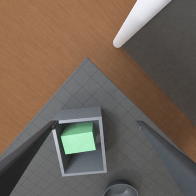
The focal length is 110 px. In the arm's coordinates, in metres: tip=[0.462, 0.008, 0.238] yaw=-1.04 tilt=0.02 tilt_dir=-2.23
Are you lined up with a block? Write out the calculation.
Block: pixel (79, 138)
Spot straight below the gripper: (96, 94)
Gap right in the image ≈ -0.036 m
Gap up in the image ≈ -0.083 m
Image right, in the arm's axes = (cos(yaw), sin(yaw)) = (cos(-1.04), sin(-1.04)) = (0.506, -0.862)
Image up, in the arm's axes = (-sin(yaw), cos(yaw)) = (0.862, 0.506)
Move = gap right × image right + gap up × image up = -0.036 × (0.506, -0.862) + (-0.083) × (0.862, 0.506) = (-0.090, -0.011) m
New position = tip + move = (0.462, 0.008) + (-0.090, -0.011) = (0.372, -0.003) m
Length of the move = √((-0.090)² + (-0.011)²) = 0.091 m
Lined up (within 0.02 m)? 0.091 ≥ 0.02, so no
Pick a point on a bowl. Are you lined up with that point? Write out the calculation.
Bowl: pixel (120, 189)
Spot straight below the gripper: (96, 94)
Gap right in the image ≈ 0.071 m
Gap up in the image ≈ -0.285 m
Image right, in the arm's axes = (cos(yaw), sin(yaw)) = (cos(-1.04), sin(-1.04)) = (0.506, -0.862)
Image up, in the arm's axes = (-sin(yaw), cos(yaw)) = (0.862, 0.506)
Move = gap right × image right + gap up × image up = 0.071 × (0.506, -0.862) + (-0.285) × (0.862, 0.506) = (-0.210, -0.205) m
New position = tip + move = (0.462, 0.008) + (-0.210, -0.205) = (0.252, -0.197) m
Length of the move = √((-0.210)² + (-0.205)²) = 0.293 m
Lined up (within 0.02 m)? 0.293 ≥ 0.02, so no
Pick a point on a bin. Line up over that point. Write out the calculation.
Bin: pixel (84, 158)
Spot straight below the gripper: (96, 94)
Gap right in the image ≈ -0.030 m
Gap up in the image ≈ -0.162 m
Image right, in the arm's axes = (cos(yaw), sin(yaw)) = (cos(-1.04), sin(-1.04)) = (0.506, -0.862)
Image up, in the arm's axes = (-sin(yaw), cos(yaw)) = (0.862, 0.506)
Move = gap right × image right + gap up × image up = -0.030 × (0.506, -0.862) + (-0.162) × (0.862, 0.506) = (-0.155, -0.056) m
New position = tip + move = (0.462, 0.008) + (-0.155, -0.056) = (0.307, -0.048) m
Length of the move = √((-0.155)² + (-0.056)²) = 0.165 m
Lined up before moving (within 0.02 m)? 0.165 ≥ 0.02, so no
